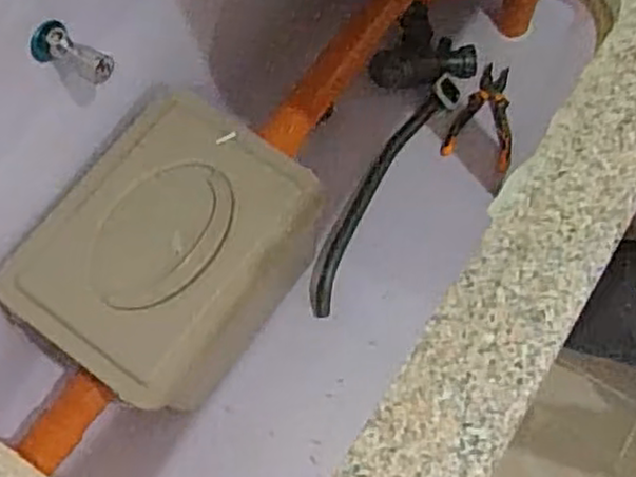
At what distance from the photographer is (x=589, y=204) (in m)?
0.418

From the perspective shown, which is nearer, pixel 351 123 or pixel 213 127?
pixel 213 127

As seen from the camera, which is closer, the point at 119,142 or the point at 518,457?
the point at 119,142

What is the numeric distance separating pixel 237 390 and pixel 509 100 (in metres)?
0.625

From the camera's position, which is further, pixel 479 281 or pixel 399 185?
pixel 399 185

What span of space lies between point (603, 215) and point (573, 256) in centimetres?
3.1

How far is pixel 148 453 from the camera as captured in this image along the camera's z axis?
1.094 metres

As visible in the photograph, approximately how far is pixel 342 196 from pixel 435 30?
320 mm

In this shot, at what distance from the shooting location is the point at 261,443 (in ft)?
3.567

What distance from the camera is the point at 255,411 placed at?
1.108 m

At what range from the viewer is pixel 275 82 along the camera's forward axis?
1066 mm

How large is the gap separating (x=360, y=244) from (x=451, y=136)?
0.768 feet

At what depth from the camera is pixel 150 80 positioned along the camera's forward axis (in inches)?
37.21

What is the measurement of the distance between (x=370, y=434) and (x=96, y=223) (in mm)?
619

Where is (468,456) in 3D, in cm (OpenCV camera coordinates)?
(7.6, 10.9, 37.8)

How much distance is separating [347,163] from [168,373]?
1.636 ft

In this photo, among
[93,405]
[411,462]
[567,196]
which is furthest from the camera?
[93,405]

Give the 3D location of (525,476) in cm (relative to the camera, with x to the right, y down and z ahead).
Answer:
(32.7, 37.5, 118.2)

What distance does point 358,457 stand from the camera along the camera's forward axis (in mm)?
381

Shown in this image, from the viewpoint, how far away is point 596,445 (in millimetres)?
1180

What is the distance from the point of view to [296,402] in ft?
3.613

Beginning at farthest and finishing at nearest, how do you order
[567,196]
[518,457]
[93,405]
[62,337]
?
1. [518,457]
2. [93,405]
3. [62,337]
4. [567,196]

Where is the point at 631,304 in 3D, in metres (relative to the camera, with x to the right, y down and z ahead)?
(0.399, 0.084, 0.951)
